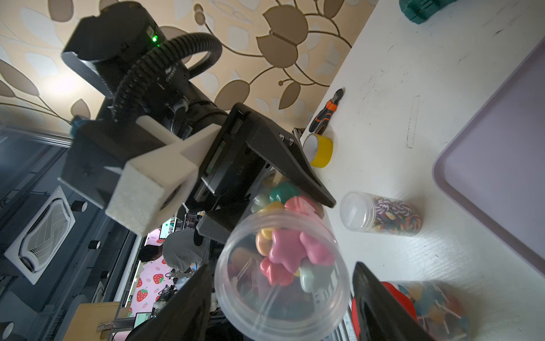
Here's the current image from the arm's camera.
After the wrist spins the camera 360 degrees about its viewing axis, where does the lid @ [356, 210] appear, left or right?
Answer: right
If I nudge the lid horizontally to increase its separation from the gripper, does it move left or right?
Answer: right
